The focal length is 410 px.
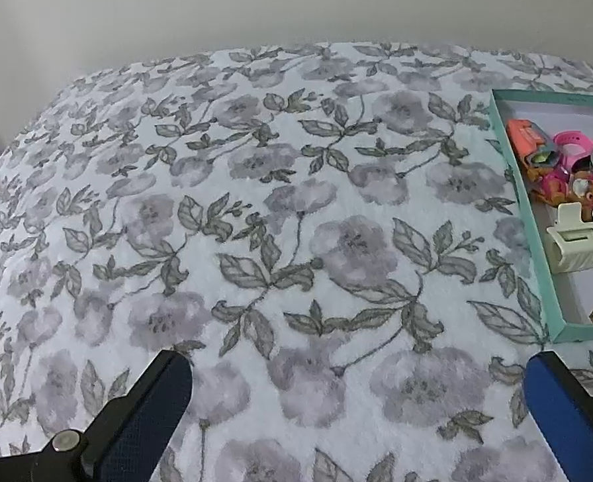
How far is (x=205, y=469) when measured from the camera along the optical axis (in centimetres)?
24.2

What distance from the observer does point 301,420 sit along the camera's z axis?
0.833 ft

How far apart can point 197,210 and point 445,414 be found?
292mm

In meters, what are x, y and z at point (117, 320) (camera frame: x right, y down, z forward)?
(-0.162, 0.070, 0.335)

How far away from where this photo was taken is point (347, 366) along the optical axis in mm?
272

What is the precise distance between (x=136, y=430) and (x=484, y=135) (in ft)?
1.379

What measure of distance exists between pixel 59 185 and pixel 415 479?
21.35 inches

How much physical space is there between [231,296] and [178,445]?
0.128m

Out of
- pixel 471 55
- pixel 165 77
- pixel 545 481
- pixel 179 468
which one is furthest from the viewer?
pixel 165 77

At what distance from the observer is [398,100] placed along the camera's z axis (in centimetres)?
45.0

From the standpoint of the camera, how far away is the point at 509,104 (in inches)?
15.79

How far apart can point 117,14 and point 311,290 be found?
71.2 cm

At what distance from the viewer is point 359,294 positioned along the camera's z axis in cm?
30.5

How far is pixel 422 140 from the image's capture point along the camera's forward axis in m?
0.402

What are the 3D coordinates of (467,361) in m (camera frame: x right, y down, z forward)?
(0.116, 0.084, 0.253)

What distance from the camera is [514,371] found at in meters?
0.239

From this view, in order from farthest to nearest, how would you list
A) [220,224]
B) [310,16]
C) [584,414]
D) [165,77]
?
[165,77] → [310,16] → [220,224] → [584,414]

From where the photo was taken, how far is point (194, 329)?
1.035 feet

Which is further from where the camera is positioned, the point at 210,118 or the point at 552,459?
the point at 210,118

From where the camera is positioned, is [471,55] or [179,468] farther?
[471,55]

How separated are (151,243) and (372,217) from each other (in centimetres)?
21.4

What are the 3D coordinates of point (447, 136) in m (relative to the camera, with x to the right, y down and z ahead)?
(0.158, -0.112, 0.401)
